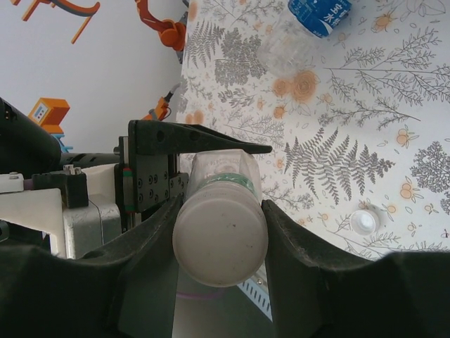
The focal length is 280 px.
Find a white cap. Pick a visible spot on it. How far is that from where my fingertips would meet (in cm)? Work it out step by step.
Where the fingertips would meet: at (223, 203), depth ≈ 14.9 cm
White cap: at (364, 221), depth ≈ 33.9 cm
Ahead = object depth − fingertip depth = 33.9 − 14.9 = 19.0 cm
Right of the fingertips ≈ 17.2 cm
Down from the fingertips ≈ 4.7 cm
Straight-line distance = √(ahead² + right² + down²) = √(19.0² + 17.2² + 4.7²) = 26.1 cm
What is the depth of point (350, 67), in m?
0.342
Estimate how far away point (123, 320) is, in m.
0.066
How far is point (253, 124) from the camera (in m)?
0.484
